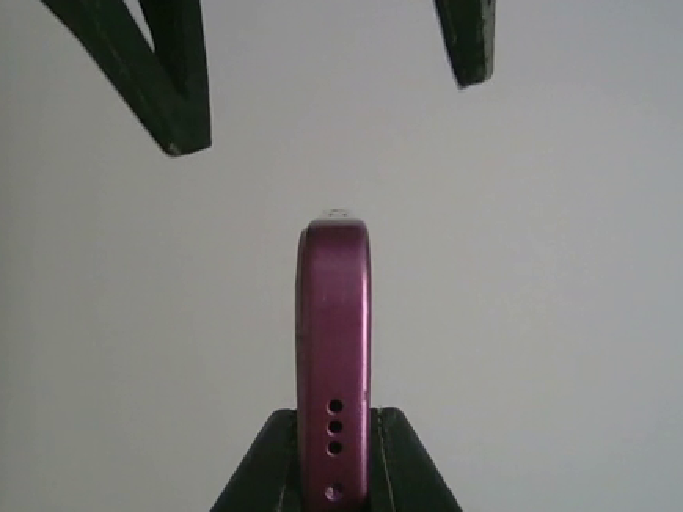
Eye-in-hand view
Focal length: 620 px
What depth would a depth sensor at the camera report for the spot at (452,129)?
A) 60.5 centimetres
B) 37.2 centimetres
A

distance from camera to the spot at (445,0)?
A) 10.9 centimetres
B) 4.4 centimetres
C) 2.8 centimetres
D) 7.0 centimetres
A

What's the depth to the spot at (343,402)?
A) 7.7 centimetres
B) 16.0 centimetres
A

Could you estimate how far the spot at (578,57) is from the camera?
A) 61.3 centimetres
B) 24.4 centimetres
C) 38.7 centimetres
A

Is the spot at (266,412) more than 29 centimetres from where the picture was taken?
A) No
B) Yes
B

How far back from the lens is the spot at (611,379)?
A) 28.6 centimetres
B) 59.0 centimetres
B

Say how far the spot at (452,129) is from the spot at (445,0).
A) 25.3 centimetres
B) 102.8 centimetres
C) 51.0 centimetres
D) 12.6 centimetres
C

